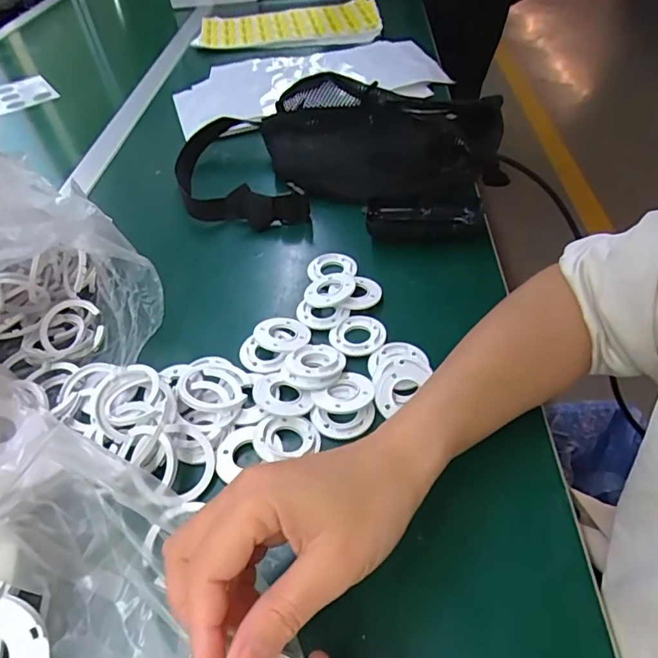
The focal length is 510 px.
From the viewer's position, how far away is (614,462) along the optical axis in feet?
3.43

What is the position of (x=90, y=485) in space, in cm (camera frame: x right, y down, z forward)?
(-14.2, 9.3, 30.5)

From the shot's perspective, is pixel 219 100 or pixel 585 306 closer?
pixel 585 306

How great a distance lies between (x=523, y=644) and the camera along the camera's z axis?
0.26 meters

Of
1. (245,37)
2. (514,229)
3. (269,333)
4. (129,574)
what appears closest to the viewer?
(129,574)

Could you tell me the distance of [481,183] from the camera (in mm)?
595

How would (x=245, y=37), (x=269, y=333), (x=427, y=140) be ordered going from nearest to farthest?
(x=269, y=333)
(x=427, y=140)
(x=245, y=37)

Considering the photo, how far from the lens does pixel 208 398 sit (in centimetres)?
36.9

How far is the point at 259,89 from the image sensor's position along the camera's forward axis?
0.83 metres

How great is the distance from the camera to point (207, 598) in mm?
203

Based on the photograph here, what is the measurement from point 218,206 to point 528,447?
0.39 m

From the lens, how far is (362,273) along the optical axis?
0.47 m

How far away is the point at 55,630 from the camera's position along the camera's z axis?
0.27m

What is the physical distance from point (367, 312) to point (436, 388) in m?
0.15

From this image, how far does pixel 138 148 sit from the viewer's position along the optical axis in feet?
2.22

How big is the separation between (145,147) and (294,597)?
63.1 cm

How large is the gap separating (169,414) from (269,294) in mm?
171

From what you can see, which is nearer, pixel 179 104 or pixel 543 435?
pixel 543 435

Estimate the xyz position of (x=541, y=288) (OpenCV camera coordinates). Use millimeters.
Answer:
(148, -29, 357)

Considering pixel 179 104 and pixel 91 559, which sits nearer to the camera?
pixel 91 559

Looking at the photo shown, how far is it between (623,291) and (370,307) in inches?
7.54

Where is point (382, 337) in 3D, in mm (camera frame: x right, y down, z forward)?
(42, 7, 404)

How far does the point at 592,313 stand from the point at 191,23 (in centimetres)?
102.7
